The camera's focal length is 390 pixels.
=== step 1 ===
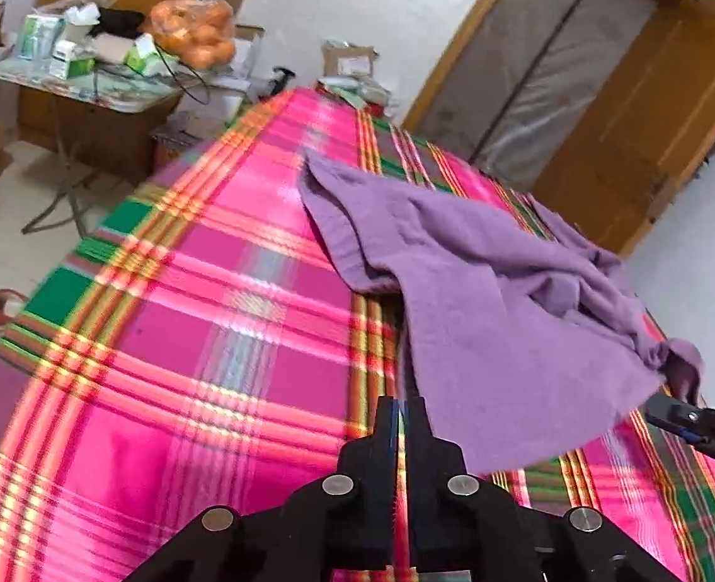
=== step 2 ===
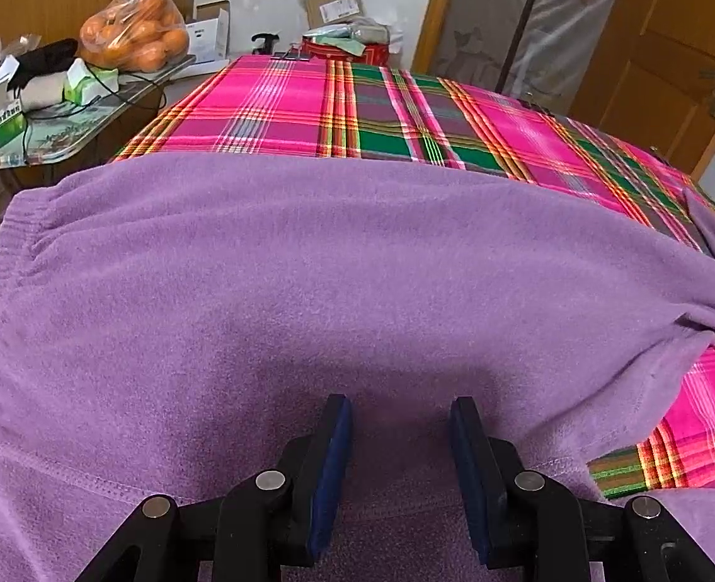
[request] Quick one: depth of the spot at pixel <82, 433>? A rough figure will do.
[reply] approx. 4 inches
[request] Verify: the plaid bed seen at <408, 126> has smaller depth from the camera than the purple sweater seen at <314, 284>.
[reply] no
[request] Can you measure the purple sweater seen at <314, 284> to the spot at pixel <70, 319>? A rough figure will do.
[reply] approx. 4 inches
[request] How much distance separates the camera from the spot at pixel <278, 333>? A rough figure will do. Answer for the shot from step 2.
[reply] approx. 6 inches
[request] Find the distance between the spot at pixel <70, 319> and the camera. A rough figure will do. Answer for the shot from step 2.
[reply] approx. 5 inches
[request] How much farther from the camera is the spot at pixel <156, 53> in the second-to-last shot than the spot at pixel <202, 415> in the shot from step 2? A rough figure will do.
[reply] 24 inches
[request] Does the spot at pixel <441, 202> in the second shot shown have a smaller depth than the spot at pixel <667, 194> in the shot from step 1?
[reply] yes
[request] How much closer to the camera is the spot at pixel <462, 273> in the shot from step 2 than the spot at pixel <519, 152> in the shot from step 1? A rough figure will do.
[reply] 69 inches
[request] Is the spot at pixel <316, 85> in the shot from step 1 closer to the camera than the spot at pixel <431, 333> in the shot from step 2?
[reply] no
